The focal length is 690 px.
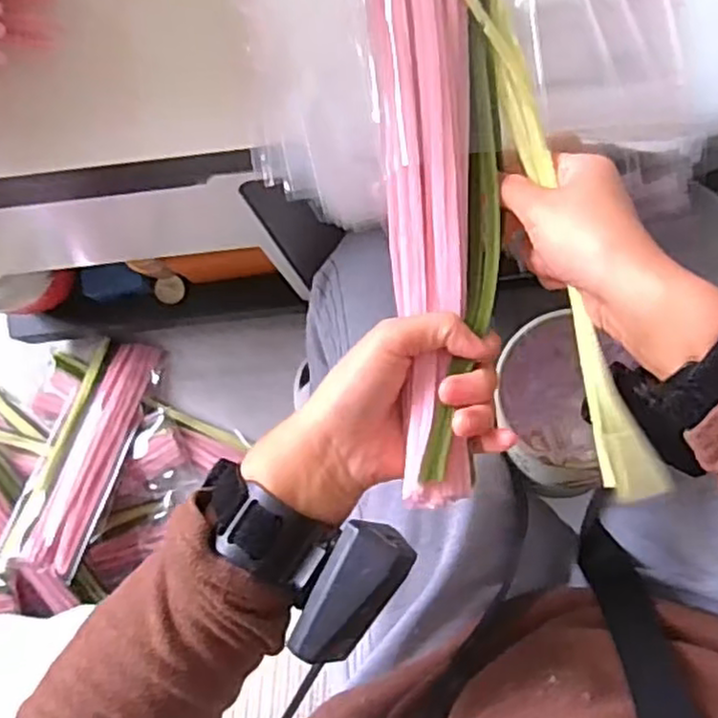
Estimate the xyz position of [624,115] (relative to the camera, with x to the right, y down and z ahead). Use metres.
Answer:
(0.148, -0.132, 0.384)

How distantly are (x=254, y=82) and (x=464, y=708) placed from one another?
364mm

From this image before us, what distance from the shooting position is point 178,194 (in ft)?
3.21

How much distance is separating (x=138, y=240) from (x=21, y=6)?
604 mm

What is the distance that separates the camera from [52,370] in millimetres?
958

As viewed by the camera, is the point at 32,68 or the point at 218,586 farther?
the point at 32,68

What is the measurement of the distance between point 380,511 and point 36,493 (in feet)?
1.85

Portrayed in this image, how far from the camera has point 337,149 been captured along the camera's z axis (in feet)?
1.31

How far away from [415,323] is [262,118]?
15.3cm

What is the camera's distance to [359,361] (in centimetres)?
32.6

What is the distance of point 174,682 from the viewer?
0.31 metres

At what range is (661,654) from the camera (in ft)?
1.25

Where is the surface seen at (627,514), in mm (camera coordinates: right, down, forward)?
(202, 118, 493)

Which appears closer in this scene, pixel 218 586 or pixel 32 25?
pixel 218 586

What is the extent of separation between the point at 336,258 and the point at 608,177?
0.25 m

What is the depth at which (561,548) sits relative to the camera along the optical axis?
1.709 ft

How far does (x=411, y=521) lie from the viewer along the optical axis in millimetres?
470

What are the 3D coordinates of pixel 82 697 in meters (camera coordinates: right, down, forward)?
(-0.122, 0.153, 0.309)

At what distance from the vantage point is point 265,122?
0.39 m

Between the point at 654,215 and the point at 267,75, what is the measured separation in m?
0.24

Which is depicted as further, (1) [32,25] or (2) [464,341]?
(1) [32,25]
